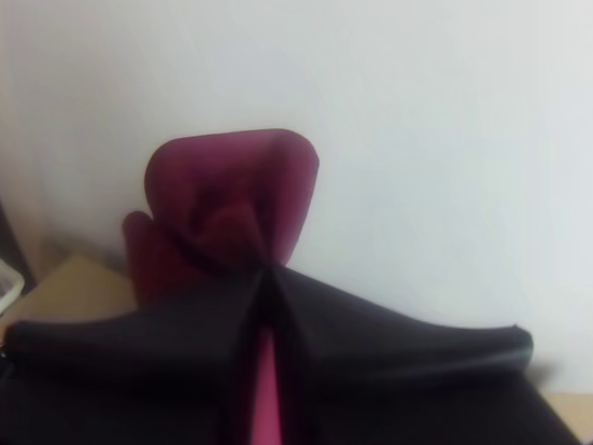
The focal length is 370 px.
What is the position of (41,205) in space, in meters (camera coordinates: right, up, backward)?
(-0.838, 0.034, -1.013)

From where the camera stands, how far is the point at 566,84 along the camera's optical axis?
0.353 m

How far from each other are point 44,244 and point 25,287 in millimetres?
515

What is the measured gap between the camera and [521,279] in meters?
0.524

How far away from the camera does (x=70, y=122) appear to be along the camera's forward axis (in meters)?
0.718

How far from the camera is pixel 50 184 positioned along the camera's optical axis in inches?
35.43

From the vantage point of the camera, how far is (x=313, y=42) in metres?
0.446

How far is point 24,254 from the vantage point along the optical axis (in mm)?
1409

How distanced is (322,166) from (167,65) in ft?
0.997

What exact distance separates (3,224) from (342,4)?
5.909 ft

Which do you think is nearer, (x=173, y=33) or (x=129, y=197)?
(x=173, y=33)

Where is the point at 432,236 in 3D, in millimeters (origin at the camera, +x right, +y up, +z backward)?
(208, -25, -544)

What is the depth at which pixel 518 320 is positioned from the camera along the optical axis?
56.9 cm

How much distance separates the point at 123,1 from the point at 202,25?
0.592ft

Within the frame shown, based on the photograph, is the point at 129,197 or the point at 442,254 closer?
the point at 442,254

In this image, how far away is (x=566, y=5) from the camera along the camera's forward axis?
0.983 ft

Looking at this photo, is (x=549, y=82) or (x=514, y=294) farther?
(x=514, y=294)
